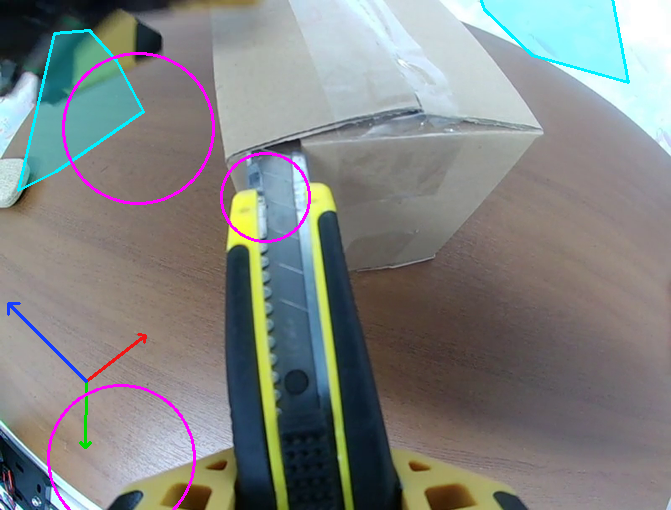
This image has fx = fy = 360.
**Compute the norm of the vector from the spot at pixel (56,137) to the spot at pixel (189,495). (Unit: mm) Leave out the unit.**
461

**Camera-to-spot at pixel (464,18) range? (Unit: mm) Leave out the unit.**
396

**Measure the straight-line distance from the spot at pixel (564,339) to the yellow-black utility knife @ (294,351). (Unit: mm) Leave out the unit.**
287

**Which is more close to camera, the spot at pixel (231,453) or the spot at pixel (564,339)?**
spot at pixel (231,453)

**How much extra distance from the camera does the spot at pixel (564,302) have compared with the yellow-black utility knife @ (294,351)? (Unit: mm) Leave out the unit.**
190

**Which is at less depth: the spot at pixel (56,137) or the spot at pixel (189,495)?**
spot at pixel (189,495)

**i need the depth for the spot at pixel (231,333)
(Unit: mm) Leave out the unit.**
74

